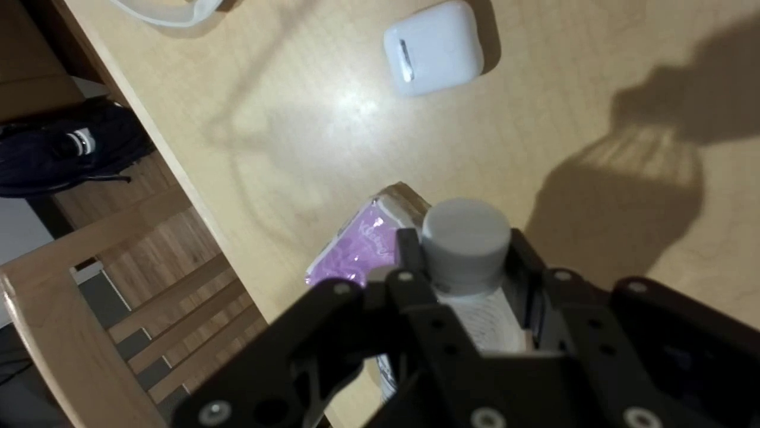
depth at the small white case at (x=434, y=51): 23.5 centimeters
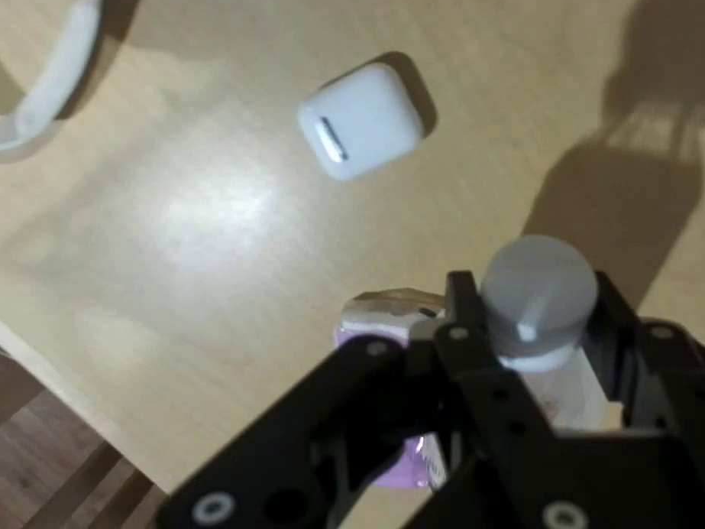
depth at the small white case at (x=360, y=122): 25.7 centimeters
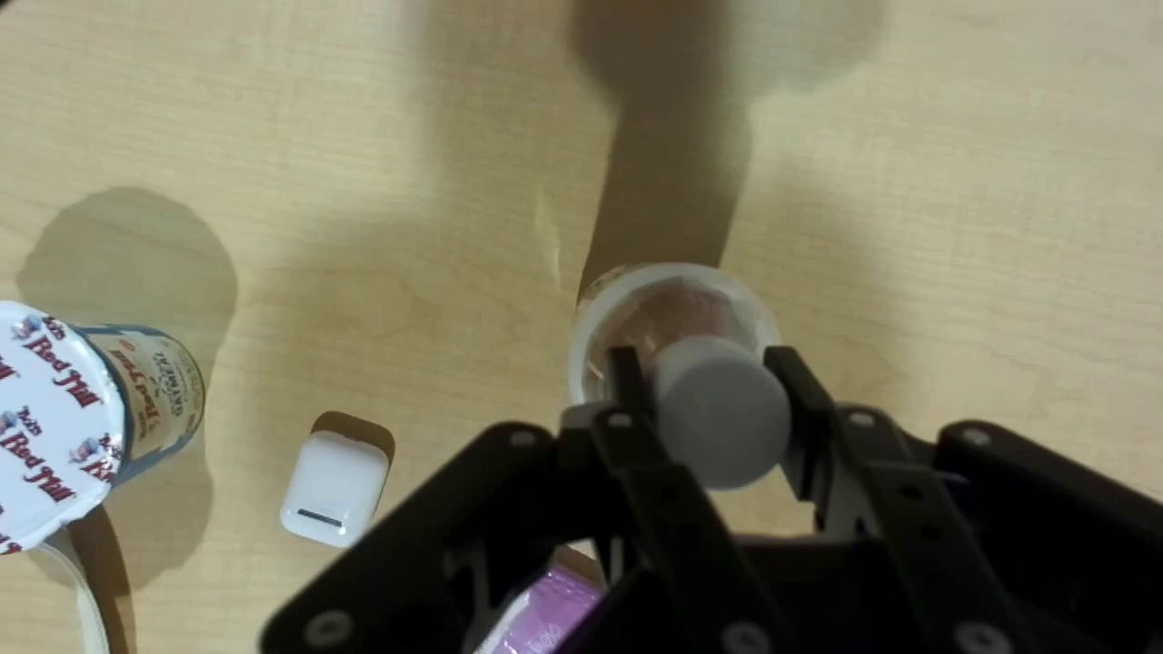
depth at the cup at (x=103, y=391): 25.6 centimeters
